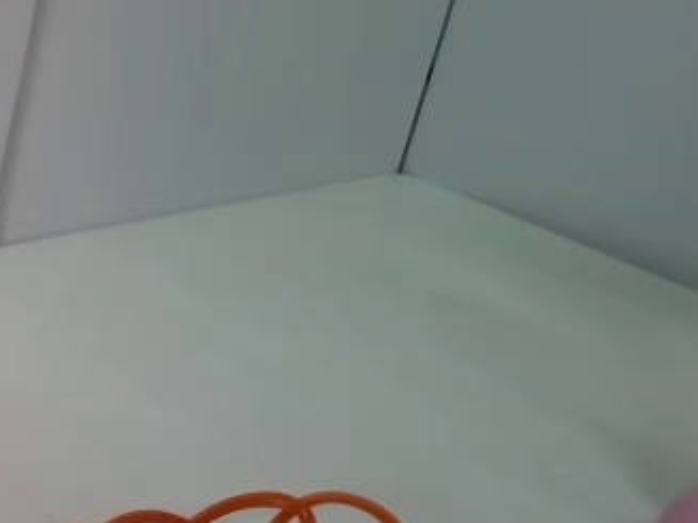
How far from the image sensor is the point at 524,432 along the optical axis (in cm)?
55.3

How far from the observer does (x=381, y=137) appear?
875 millimetres

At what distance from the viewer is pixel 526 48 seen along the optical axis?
875mm

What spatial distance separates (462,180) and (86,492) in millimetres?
532

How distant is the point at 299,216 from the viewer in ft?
2.475

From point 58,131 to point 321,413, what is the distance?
18.7cm

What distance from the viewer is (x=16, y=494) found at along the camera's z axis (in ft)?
1.350

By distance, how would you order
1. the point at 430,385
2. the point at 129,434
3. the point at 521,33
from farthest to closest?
1. the point at 521,33
2. the point at 430,385
3. the point at 129,434

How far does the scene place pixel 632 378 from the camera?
2.128 feet

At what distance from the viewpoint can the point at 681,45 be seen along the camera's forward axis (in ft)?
2.720

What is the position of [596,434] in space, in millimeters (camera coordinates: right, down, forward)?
(109, 77, 574)

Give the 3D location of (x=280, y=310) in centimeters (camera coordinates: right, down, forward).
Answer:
(-3.2, 2.3, 61.0)

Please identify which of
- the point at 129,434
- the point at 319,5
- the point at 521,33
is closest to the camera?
the point at 129,434

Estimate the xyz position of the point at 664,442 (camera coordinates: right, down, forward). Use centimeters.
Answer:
(14.2, 8.2, 58.3)

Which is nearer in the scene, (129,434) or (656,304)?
(129,434)

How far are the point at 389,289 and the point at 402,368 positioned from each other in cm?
10.0

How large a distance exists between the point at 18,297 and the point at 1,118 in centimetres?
7.9

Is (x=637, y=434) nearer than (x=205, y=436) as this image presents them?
No

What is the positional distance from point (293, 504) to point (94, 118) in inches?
11.92

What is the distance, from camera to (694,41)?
2.707 feet

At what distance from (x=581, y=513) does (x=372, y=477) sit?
0.084 meters

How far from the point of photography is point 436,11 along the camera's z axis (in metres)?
0.873
